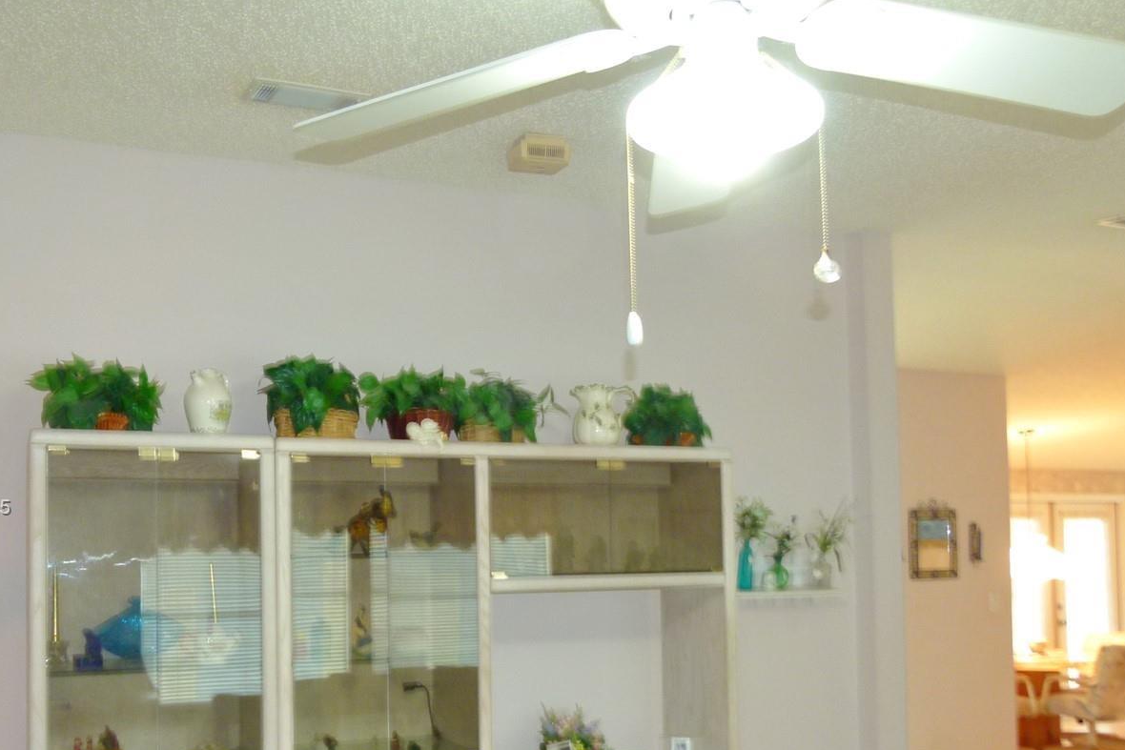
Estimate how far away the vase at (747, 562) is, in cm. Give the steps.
Opposite edges: (748, 539), (745, 591)
Real size ≈ 18.7 cm
Size in pixels = √((748 − 745)² + (591 − 539)²) = 52 px
Focal length ≈ 1100 px
Distance = focal length × real size ÷ size in pixels = 1100 × 18.7 ÷ 52 = 395.6 cm
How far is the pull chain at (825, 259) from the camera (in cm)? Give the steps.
Opposite edges: (816, 136), (832, 285)
Real size ≈ 19.4 cm
Size in pixels = √((832 − 816)² + (285 − 136)²) = 150 px
Distance = focal length × real size ÷ size in pixels = 1100 × 19.4 ÷ 150 = 142.3 cm
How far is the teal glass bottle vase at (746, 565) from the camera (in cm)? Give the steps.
Opposite edges: (748, 539), (745, 591)
Real size ≈ 18.8 cm
Size in pixels = √((748 − 745)² + (591 − 539)²) = 52 px
Distance = focal length × real size ÷ size in pixels = 1100 × 18.8 ÷ 52 = 397.7 cm
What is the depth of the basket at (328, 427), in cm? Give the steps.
Opposite edges: (272, 423), (358, 423)
Real size ≈ 26.1 cm
Size in pixels = 358 − 272 = 86 px
Distance = focal length × real size ÷ size in pixels = 1100 × 26.1 ÷ 86 = 333.8 cm
